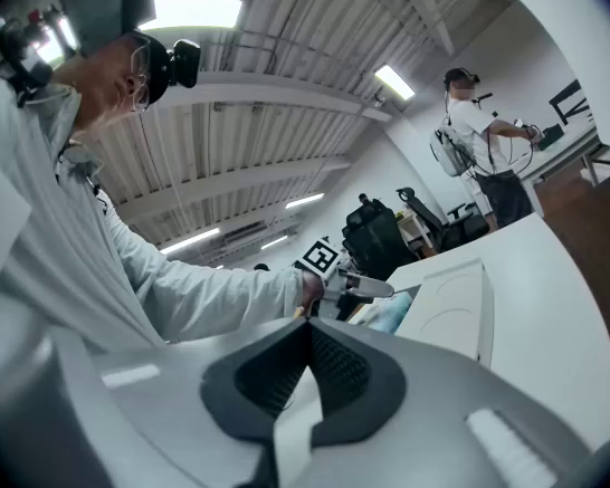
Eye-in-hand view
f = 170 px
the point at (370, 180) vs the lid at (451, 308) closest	lid at (451, 308)
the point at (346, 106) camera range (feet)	7.3
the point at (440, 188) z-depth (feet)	9.6
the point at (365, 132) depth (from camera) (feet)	12.4
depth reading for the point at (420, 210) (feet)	5.0
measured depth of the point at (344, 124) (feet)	10.6
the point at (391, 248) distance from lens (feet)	4.8
